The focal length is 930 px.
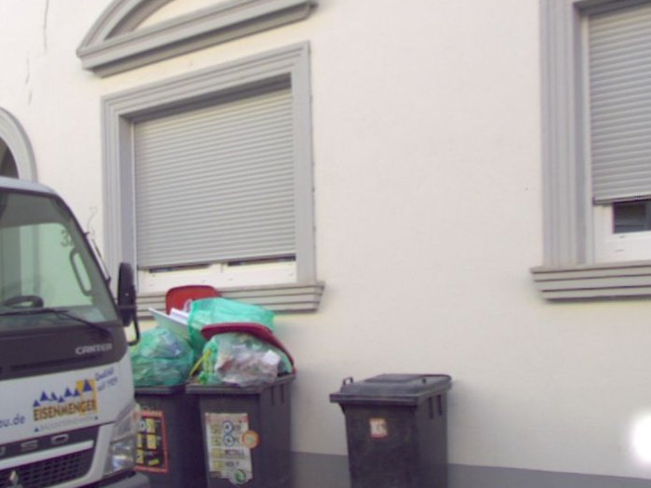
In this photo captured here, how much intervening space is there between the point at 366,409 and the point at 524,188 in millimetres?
1619

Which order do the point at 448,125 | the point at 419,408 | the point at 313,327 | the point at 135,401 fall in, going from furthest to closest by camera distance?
the point at 313,327 > the point at 448,125 > the point at 419,408 > the point at 135,401

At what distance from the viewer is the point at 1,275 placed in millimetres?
3905

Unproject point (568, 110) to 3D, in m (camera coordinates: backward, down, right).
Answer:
(-5.82, -0.75, 1.40)

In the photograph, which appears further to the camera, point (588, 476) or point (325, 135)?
point (325, 135)

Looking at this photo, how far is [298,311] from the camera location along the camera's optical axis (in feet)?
22.1

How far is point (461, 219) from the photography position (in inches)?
241

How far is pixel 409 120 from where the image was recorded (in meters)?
6.33

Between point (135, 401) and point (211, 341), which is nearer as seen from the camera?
point (135, 401)

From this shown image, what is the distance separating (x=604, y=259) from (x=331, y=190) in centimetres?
194

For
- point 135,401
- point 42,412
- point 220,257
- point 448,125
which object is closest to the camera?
point 42,412

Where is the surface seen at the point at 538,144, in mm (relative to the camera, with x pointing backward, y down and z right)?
(-5901, -565, 1246)

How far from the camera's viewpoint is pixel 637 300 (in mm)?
5517

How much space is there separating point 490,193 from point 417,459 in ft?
5.51

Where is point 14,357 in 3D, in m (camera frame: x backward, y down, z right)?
(-3.73, 0.46, -1.30)

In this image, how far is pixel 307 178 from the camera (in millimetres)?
6739

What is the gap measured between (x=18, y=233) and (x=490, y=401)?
10.5ft

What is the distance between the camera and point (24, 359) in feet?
12.5

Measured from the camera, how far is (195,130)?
24.9 ft

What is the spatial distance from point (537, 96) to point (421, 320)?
1.50 metres

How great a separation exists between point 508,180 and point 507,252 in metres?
0.43

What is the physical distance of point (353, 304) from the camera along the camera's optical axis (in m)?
6.49

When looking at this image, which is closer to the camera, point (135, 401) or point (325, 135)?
point (135, 401)
